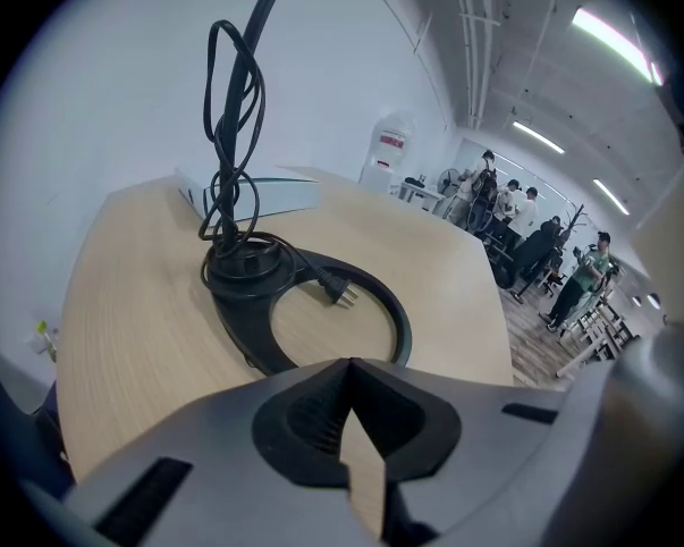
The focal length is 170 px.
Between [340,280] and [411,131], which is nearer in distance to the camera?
[340,280]

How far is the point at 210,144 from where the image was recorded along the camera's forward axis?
47.7 cm

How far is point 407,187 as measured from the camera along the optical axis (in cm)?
198.3

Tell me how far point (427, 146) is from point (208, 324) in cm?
330.5

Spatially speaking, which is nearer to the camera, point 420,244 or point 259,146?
point 420,244

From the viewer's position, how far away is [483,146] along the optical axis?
2926mm

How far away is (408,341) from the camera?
146 mm

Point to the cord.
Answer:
(231,149)

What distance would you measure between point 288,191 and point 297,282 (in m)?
0.206

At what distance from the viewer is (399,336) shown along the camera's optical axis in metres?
0.154

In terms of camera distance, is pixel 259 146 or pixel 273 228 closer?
pixel 273 228

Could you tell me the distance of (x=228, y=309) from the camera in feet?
0.390

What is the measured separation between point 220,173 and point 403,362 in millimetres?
212

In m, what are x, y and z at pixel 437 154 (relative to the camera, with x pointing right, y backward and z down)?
(1.941, -2.786, -2.422)

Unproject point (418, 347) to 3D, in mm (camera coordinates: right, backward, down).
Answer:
(75, -153, 74)

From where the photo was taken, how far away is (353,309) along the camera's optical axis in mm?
173

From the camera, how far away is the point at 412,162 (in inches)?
81.58

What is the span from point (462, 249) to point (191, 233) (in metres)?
0.613
